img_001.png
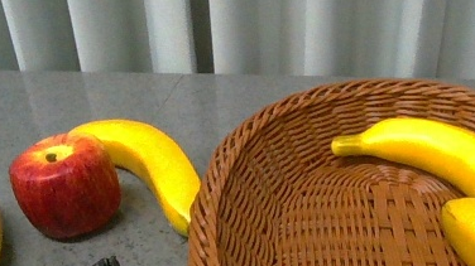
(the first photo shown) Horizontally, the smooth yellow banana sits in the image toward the right.
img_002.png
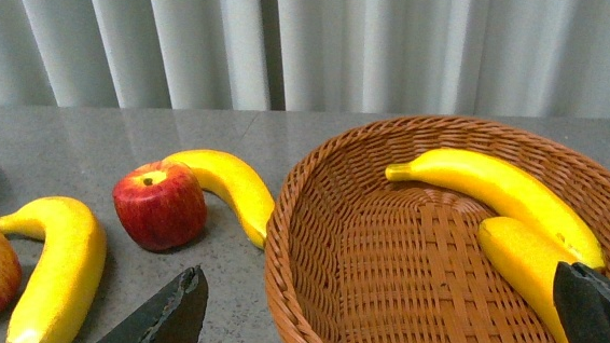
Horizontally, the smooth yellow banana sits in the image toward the right.
